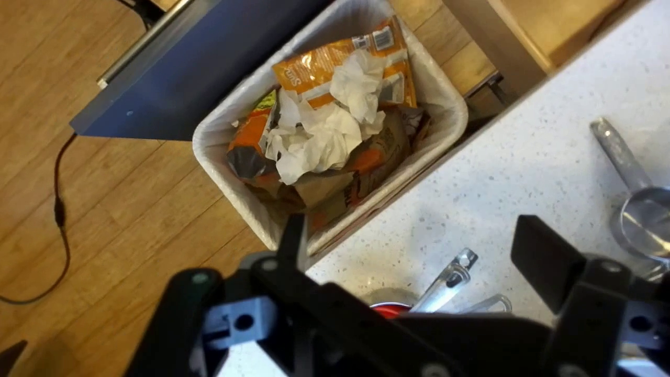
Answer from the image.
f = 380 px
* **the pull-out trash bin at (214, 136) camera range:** 633 millimeters
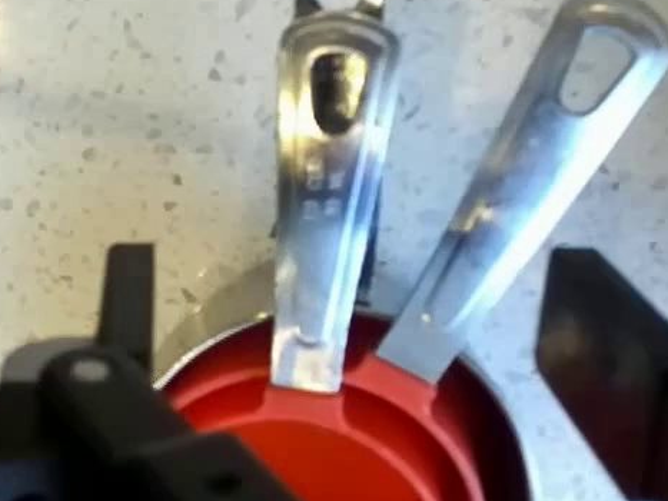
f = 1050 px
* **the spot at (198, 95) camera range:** 231 millimeters
